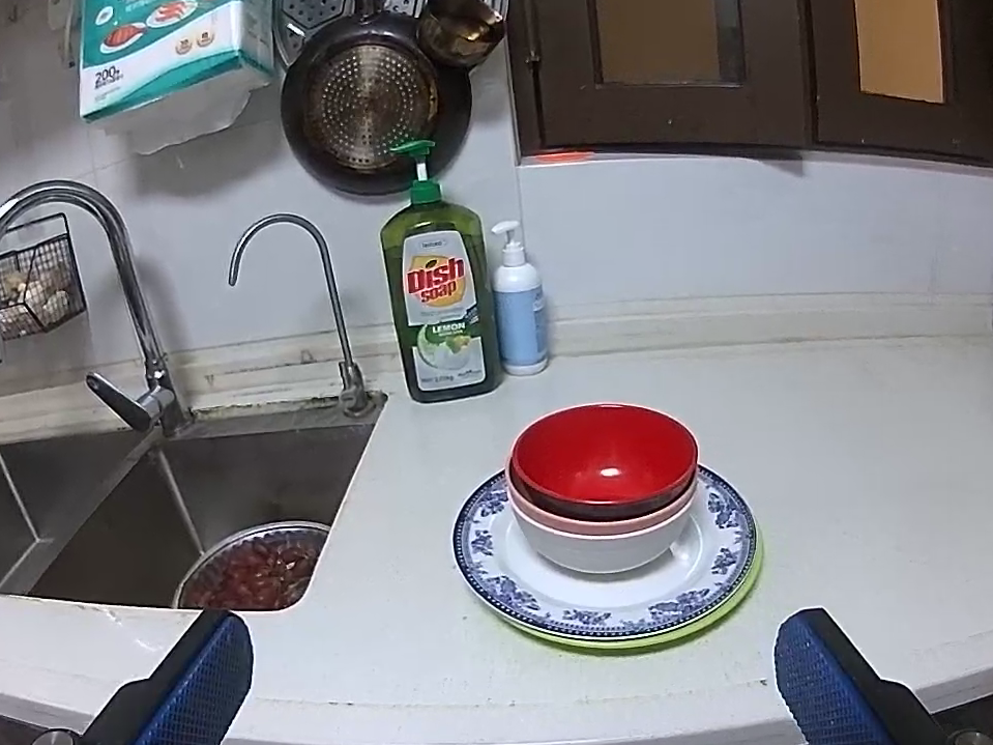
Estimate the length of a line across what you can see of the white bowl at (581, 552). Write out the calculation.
Actual span ≈ 9.4 cm
Edges: (525, 537), (677, 537)
Span in the image = 677 - 525 = 152 px
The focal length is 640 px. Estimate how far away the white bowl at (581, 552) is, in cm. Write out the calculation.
Depth = focal length * actual span / span in the image = 640 * 9.4 / 152 = 39.6 cm
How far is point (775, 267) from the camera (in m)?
0.73
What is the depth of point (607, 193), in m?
0.70
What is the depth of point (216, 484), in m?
0.76
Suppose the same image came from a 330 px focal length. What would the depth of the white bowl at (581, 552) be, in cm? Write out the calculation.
Depth = focal length * actual span / span in the image = 330 * 9.4 / 152 = 20.4 cm
